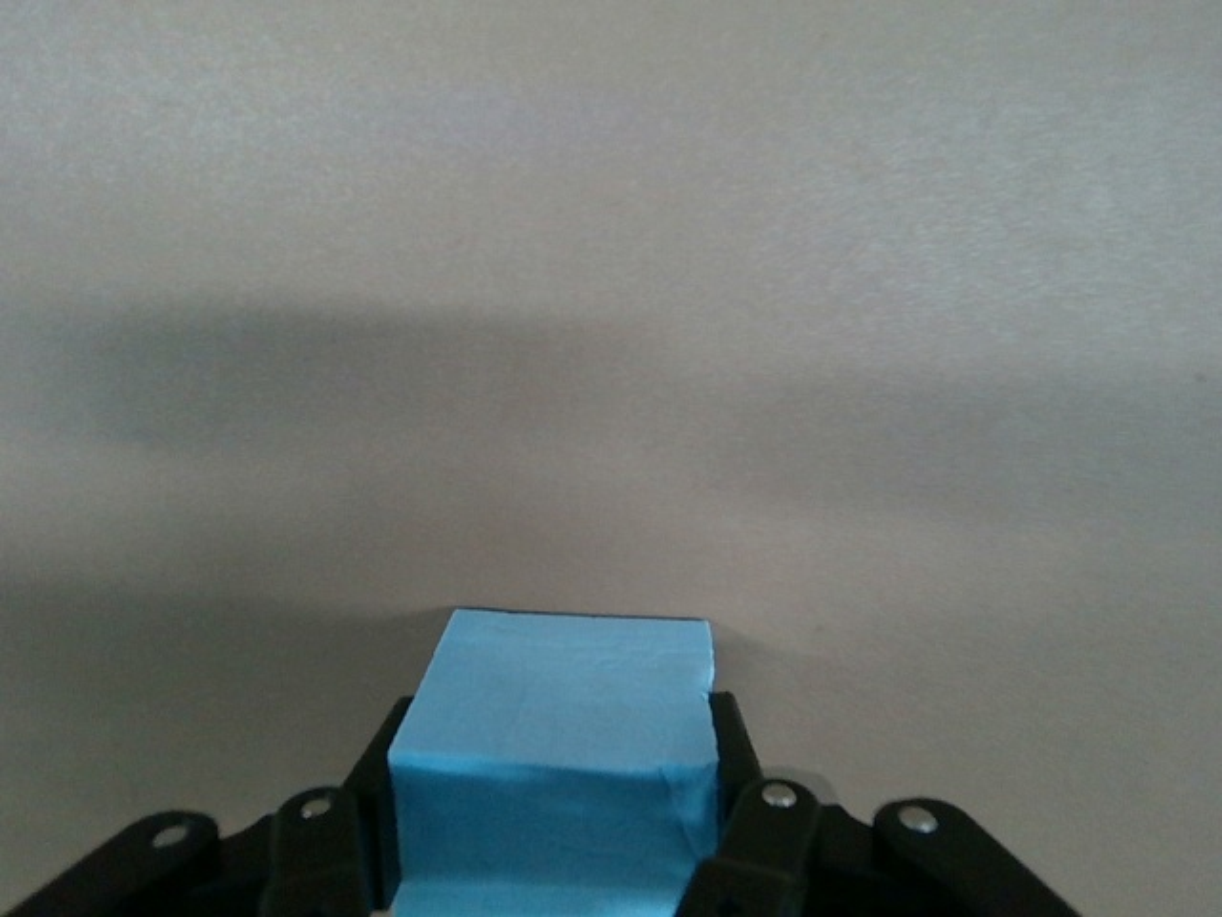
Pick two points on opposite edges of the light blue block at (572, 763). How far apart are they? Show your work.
Physical span ≈ 5.7 cm
Endpoints: (390, 763), (716, 763)
Apparent span = 716 - 390 = 326 px
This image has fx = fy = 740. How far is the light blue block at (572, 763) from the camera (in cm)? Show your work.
Distance = focal length · physical span / apparent span = 740 · 5.7 / 326 = 12.9 cm
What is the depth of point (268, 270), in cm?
16.2
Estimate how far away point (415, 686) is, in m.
0.18
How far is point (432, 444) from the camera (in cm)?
17.2
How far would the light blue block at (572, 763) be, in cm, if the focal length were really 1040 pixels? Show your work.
Distance = focal length · physical span / apparent span = 1040 · 5.7 / 326 = 18.2 cm
